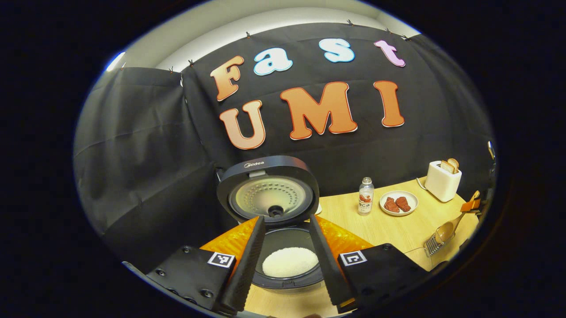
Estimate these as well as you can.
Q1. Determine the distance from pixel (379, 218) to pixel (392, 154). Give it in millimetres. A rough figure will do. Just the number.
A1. 395

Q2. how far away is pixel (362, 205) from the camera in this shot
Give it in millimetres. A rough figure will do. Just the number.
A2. 502

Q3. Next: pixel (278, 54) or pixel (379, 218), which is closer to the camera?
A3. pixel (379, 218)

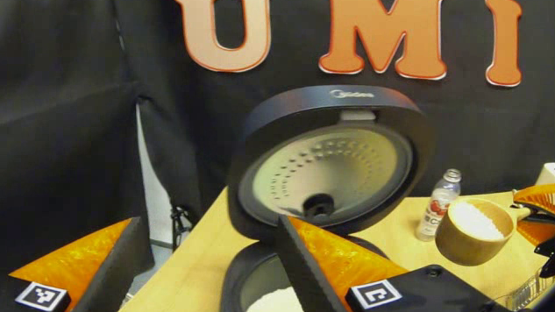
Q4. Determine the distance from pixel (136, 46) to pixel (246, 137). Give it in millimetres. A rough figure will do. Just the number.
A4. 824

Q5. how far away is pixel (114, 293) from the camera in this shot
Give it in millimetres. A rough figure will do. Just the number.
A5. 90

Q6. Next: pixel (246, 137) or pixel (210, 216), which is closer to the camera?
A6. pixel (246, 137)

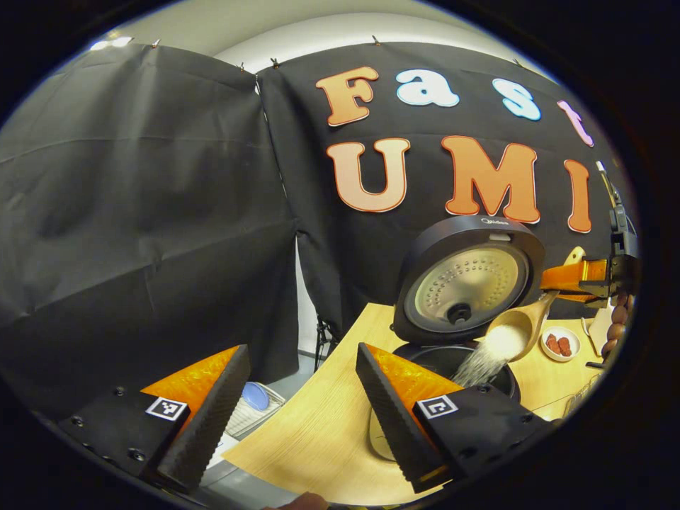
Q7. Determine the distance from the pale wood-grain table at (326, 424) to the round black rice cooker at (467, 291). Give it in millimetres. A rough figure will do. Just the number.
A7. 386

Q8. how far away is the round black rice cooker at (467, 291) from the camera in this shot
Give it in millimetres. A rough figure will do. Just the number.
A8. 305

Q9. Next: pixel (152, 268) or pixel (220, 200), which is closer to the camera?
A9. pixel (152, 268)

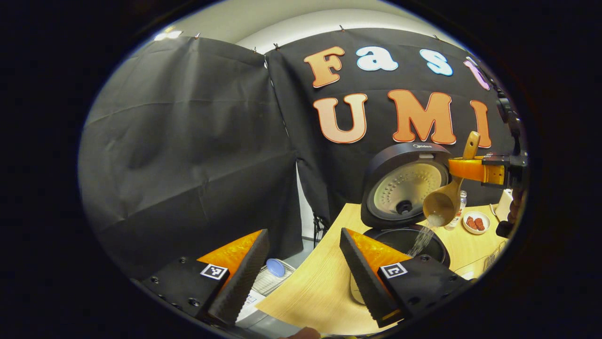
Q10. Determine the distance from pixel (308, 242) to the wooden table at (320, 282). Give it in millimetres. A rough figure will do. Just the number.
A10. 1071

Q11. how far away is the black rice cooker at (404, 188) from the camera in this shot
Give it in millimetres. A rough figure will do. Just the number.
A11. 269

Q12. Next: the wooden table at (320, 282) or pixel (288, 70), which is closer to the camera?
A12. wooden table at (320, 282)

